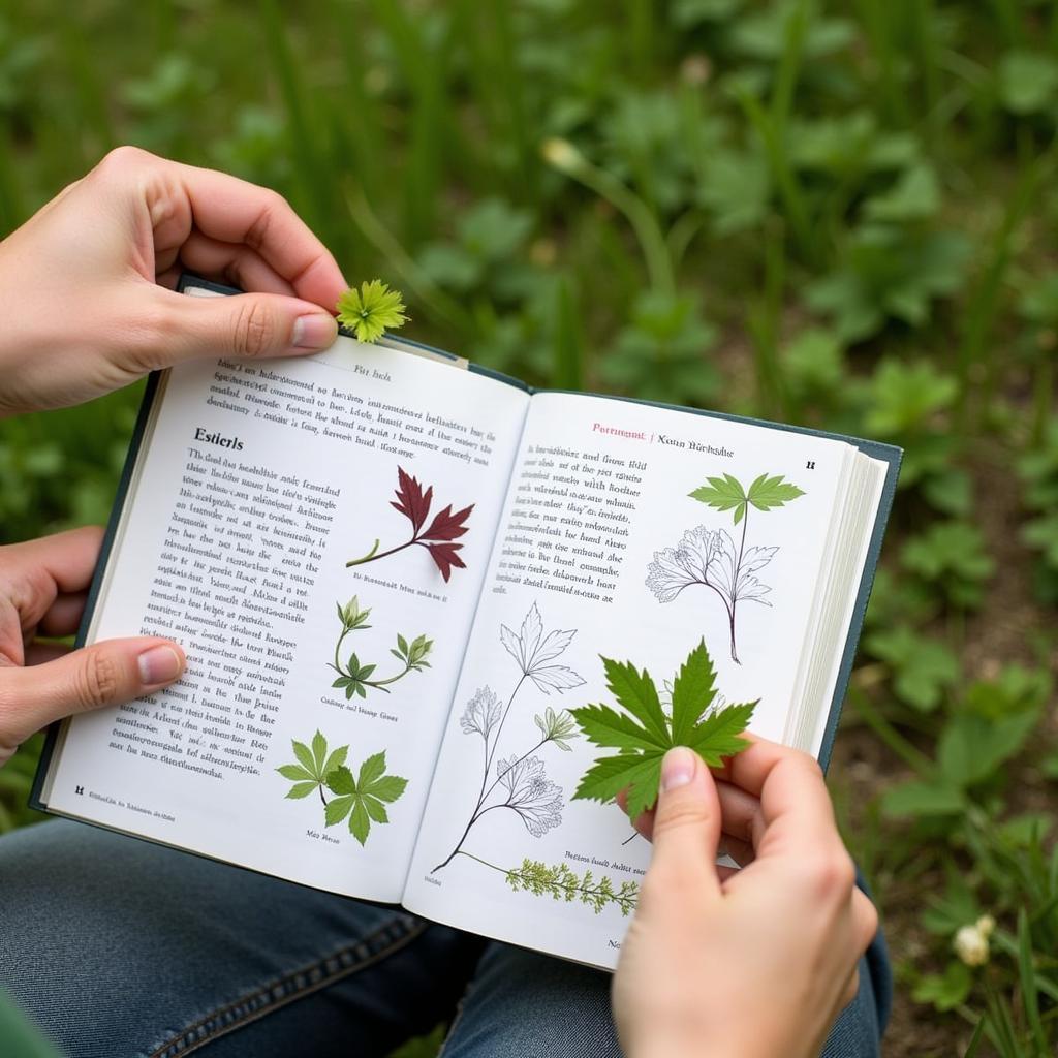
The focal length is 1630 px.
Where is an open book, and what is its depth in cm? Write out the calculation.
Location: (446, 623)
Edge pixels: (53, 732), (878, 547)
Span in pixels = sqrt((878 - 53)**2 + (732 - 547)**2) = 845 px
Physical span ~ 30.0 cm
Distance from the camera = focal length * physical span / span in pixels = 1630 * 30.0 / 845 = 57.9 cm
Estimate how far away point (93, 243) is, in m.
0.58
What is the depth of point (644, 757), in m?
0.54
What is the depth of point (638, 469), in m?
0.58
